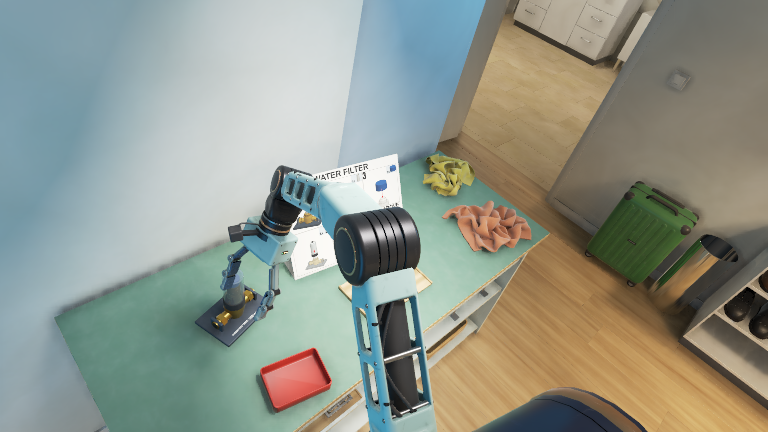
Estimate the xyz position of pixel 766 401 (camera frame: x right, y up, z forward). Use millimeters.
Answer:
(1930, -936, 2265)

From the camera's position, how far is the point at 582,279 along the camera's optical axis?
2.693 m

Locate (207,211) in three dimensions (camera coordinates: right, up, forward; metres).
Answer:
(-0.507, 0.013, 1.290)

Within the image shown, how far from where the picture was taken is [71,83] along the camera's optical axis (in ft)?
2.773

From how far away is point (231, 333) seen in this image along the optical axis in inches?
46.50

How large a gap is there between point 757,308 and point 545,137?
78.32 inches

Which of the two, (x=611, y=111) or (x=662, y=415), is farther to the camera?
(x=611, y=111)

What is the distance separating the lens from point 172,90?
3.251ft

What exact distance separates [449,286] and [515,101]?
3242 mm

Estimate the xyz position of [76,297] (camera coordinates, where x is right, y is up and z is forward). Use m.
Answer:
(-0.795, -0.211, 1.161)

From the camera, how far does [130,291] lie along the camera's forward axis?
1222 millimetres

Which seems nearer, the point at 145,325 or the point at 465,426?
the point at 145,325

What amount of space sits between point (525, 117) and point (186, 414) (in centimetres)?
372.5

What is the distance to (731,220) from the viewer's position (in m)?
2.400

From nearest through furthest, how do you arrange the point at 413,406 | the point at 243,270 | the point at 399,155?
the point at 413,406 → the point at 243,270 → the point at 399,155

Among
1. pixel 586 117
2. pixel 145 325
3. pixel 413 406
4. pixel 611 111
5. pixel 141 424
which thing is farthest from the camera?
pixel 586 117

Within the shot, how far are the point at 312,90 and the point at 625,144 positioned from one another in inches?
83.90

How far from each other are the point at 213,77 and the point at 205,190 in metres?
0.333

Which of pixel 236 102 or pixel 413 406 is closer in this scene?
pixel 413 406

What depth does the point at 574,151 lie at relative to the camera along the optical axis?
9.511ft

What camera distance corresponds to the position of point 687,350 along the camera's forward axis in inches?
96.67

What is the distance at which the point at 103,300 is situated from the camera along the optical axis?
118.8 centimetres

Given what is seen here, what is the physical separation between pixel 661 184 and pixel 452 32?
174.4 cm
